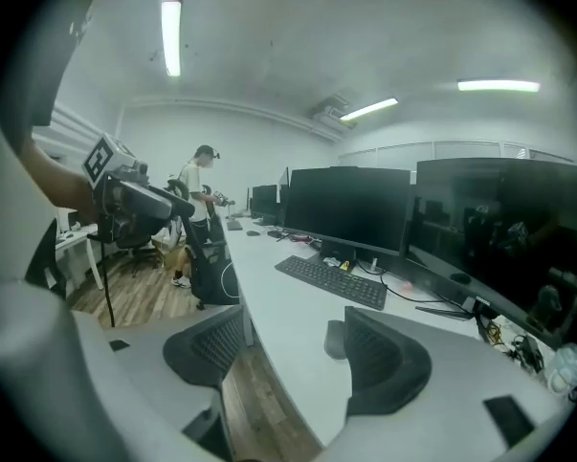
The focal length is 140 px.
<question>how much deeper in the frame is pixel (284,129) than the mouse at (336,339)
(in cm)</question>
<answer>Close to 274.8 cm.</answer>
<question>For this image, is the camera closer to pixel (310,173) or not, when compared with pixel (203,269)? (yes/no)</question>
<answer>Yes</answer>
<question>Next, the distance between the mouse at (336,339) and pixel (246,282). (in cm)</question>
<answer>That's roughly 33.5 cm.</answer>
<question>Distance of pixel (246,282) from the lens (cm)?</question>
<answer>It's roughly 47.3 cm from the lens.</answer>
